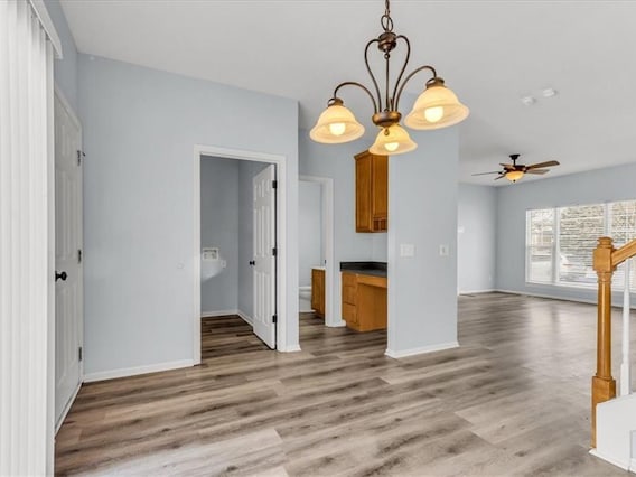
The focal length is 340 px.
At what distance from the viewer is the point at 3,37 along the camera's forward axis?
125 centimetres

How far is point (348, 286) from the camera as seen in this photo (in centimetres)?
481

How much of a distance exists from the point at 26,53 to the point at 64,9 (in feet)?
4.09

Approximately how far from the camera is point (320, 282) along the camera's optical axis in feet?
17.7

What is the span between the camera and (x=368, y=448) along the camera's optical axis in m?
1.95

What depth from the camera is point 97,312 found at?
2.85m

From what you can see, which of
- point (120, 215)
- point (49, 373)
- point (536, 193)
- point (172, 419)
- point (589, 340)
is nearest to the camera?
point (49, 373)

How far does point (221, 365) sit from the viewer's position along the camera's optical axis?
127 inches

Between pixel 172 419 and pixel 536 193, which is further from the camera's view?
pixel 536 193

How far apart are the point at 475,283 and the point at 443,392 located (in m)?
6.59

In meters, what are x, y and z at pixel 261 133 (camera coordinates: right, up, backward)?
(-0.60, 1.11, -3.54)

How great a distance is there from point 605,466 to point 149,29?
4.03 meters

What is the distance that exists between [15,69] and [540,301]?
855 centimetres

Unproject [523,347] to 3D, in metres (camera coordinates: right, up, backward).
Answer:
(2.36, -1.26, -3.93)

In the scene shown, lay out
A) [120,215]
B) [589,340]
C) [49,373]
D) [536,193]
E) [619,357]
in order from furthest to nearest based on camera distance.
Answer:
[536,193], [589,340], [619,357], [120,215], [49,373]

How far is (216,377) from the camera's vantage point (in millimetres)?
2930

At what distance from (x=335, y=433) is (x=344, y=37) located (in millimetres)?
2830

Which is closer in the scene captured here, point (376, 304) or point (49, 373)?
point (49, 373)

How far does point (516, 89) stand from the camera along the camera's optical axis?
3.53 meters

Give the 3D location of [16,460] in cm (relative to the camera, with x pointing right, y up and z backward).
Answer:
(-119, -88, -129)

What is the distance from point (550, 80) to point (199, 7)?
326 centimetres

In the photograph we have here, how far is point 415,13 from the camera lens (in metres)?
2.34

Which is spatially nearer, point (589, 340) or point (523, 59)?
point (523, 59)
